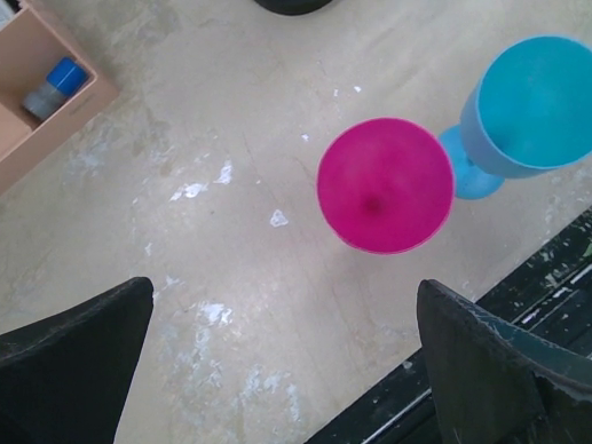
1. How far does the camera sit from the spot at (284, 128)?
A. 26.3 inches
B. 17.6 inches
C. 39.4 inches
B
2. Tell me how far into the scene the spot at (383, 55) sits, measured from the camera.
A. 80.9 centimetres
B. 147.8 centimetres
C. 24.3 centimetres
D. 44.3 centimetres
D
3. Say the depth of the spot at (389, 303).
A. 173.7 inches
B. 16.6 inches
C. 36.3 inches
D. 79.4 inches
B
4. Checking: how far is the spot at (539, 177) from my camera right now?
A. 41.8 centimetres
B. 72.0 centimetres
A
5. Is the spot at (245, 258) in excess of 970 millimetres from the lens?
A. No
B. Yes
A
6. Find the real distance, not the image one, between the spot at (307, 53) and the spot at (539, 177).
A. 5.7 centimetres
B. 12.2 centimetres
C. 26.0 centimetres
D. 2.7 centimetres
C
